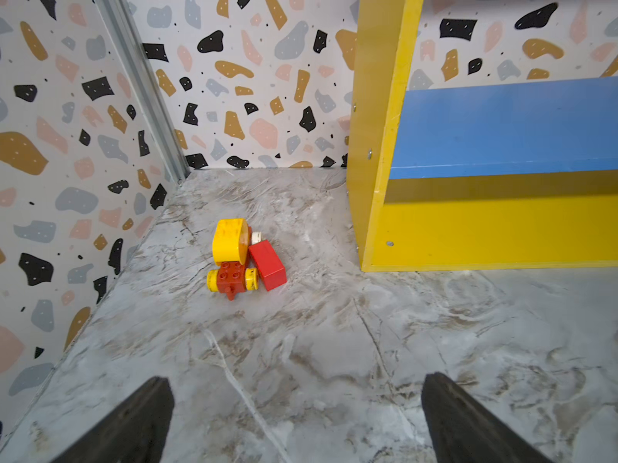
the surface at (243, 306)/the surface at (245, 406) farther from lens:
the surface at (243, 306)
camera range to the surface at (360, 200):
33.5 centimeters
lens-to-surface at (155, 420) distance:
8.0 centimeters
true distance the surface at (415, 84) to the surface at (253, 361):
46.3 centimeters
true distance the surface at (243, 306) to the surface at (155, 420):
23.5 centimeters
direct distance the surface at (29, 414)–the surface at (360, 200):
40.4 centimeters
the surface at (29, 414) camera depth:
23.3 centimeters
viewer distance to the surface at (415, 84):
44.9 centimeters
